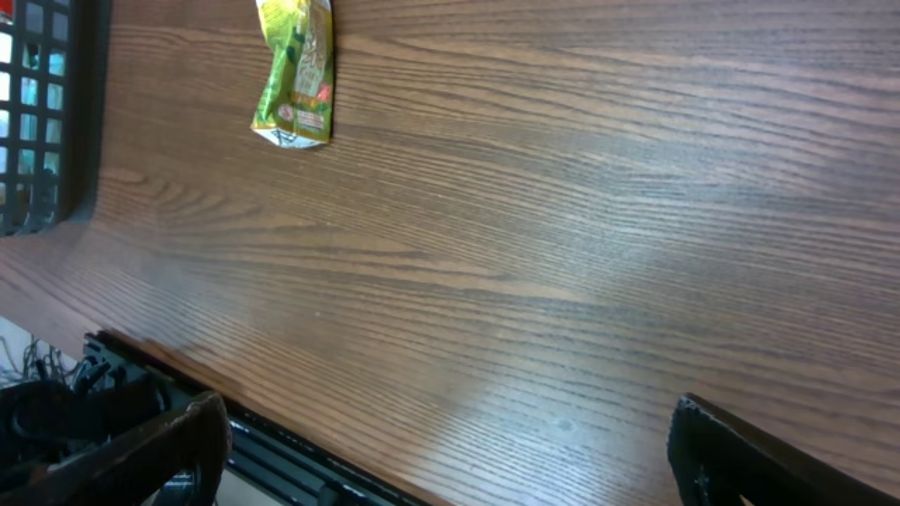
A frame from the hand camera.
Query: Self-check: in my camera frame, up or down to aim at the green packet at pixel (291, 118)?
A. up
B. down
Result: A
